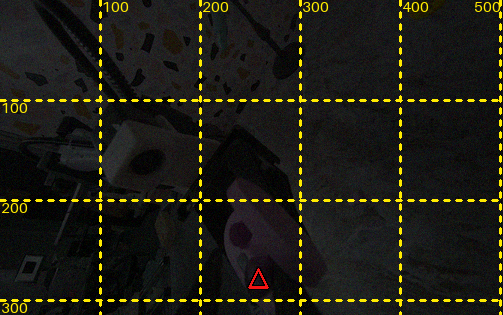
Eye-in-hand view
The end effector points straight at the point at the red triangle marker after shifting 1 cm to the right and 1 cm down.
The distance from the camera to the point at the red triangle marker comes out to 9 cm.
